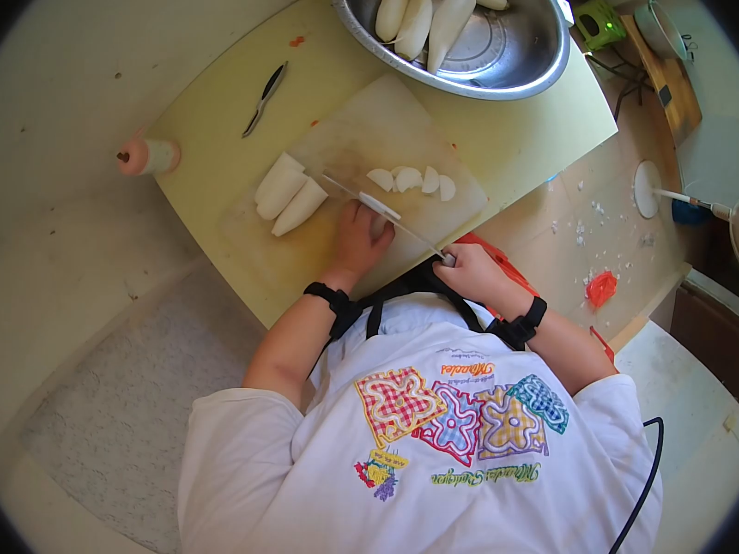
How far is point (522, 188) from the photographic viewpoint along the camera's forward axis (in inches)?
19.53

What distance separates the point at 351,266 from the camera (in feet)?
1.469

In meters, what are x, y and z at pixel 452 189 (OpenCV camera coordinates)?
(0.149, -0.156, 0.476)

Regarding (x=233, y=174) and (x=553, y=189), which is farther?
(x=553, y=189)

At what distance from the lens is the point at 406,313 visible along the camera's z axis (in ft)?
1.398

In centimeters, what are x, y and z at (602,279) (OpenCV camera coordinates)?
(160.3, 1.3, 145.4)

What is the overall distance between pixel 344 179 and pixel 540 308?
0.377 m

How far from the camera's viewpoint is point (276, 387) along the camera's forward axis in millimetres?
318

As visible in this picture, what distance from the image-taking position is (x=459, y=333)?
0.339m

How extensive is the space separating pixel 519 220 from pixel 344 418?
1380 millimetres

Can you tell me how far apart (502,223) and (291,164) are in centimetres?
116.7

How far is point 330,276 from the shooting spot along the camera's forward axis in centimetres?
45.3

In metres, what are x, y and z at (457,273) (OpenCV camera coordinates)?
(0.123, -0.005, 0.383)

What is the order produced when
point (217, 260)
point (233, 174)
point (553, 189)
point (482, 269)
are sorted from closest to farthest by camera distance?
point (482, 269) < point (233, 174) < point (217, 260) < point (553, 189)

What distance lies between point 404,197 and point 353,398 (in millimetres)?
359

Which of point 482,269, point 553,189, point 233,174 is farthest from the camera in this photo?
point 553,189

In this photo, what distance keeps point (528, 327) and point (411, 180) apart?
0.302 meters

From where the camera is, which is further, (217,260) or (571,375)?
(217,260)

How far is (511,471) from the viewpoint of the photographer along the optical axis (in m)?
0.156

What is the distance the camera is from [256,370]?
32.8 centimetres

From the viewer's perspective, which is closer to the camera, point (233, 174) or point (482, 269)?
point (482, 269)

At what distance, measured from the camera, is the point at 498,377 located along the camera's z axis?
0.235 metres

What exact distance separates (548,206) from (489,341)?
4.219 feet
